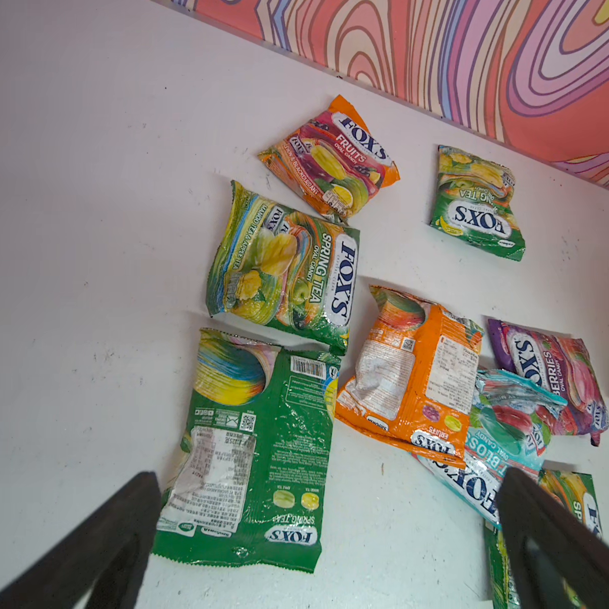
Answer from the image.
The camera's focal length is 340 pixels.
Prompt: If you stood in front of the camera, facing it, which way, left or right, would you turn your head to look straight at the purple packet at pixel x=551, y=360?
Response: Left

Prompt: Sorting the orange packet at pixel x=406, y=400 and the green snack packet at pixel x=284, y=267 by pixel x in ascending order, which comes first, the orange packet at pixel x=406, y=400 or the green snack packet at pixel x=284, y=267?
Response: The green snack packet

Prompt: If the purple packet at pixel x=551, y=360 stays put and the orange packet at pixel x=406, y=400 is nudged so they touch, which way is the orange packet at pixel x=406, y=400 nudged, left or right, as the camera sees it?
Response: Right

